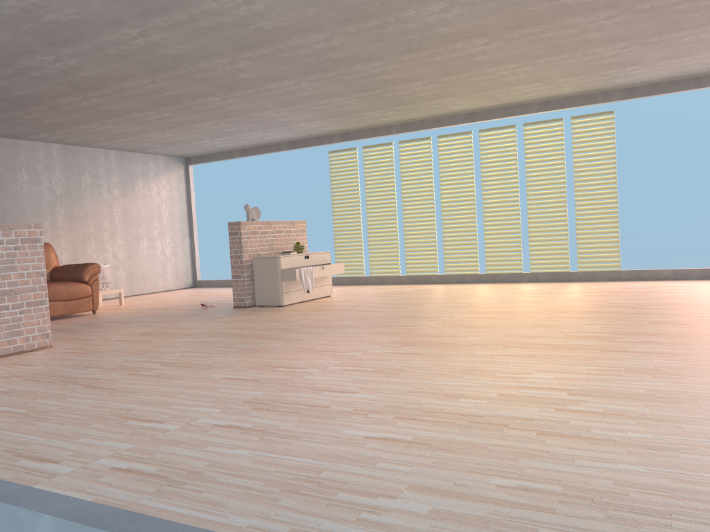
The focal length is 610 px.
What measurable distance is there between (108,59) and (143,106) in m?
1.88

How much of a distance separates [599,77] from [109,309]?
272 inches

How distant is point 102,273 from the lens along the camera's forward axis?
8877 mm

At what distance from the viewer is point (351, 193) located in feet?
32.7

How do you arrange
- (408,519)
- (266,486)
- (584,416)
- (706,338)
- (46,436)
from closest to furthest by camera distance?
1. (408,519)
2. (266,486)
3. (584,416)
4. (46,436)
5. (706,338)

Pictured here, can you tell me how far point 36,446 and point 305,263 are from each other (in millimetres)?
5348

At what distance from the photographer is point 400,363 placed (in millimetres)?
3740

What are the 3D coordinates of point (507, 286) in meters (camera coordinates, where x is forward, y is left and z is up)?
(8.24, -2.05, -0.27)

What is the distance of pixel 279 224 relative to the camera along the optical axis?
26.6 feet

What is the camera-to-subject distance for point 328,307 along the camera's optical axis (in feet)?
22.9

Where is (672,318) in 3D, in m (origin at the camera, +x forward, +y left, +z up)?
(4.77, -2.46, -0.41)

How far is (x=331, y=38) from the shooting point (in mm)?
5195

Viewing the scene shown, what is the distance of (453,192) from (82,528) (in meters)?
8.12

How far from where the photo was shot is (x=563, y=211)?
329 inches

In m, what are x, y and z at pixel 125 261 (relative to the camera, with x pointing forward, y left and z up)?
(10.38, 3.88, 0.08)

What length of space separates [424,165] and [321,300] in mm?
2893

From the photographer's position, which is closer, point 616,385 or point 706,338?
point 616,385

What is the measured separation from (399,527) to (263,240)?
636 cm

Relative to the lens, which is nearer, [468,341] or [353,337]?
[468,341]

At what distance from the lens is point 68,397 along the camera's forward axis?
3358mm

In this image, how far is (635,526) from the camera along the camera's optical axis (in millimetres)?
1577

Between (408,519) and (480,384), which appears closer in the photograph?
(408,519)

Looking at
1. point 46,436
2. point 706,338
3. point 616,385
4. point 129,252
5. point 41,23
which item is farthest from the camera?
point 129,252
